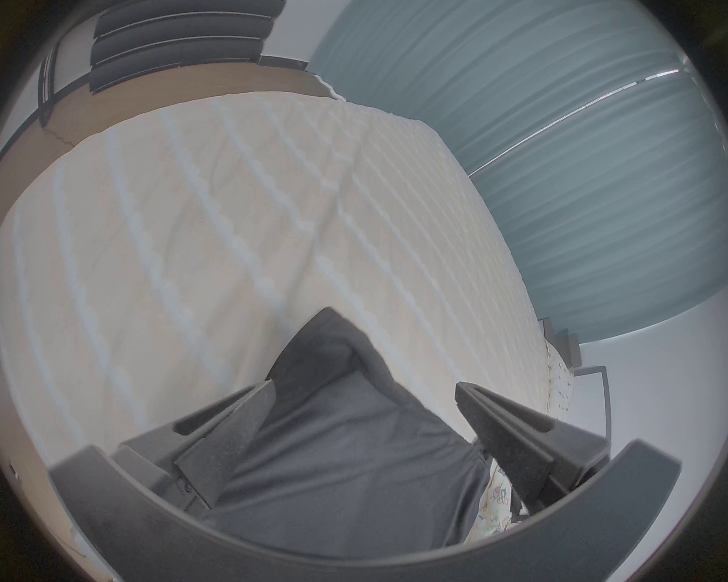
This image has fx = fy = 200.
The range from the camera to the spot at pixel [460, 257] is 440 millimetres.
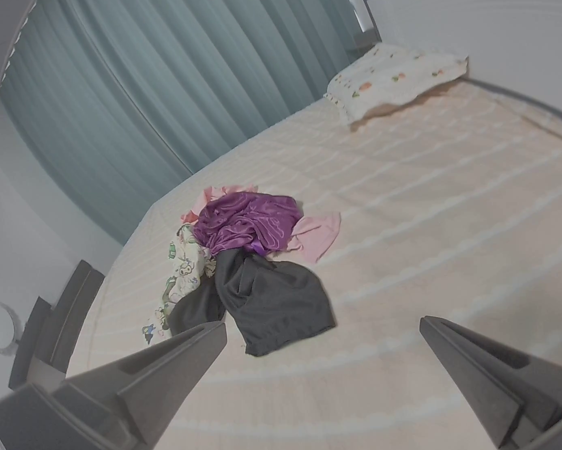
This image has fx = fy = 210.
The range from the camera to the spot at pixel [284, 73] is 1271 millimetres.
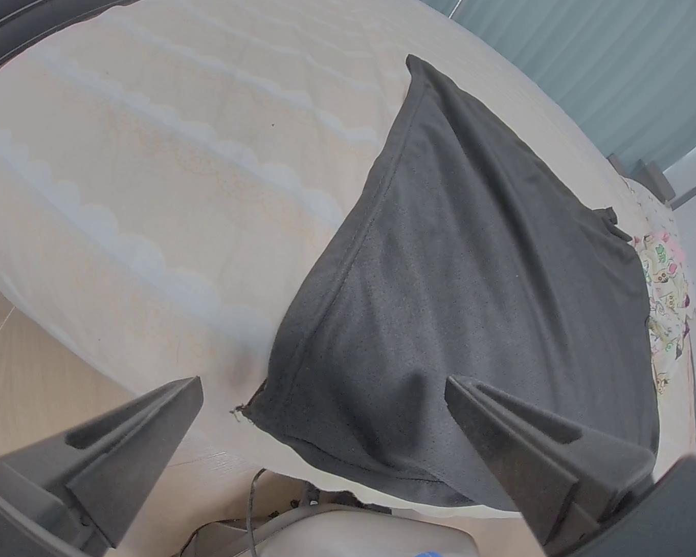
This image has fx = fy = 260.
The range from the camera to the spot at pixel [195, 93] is 133 millimetres.
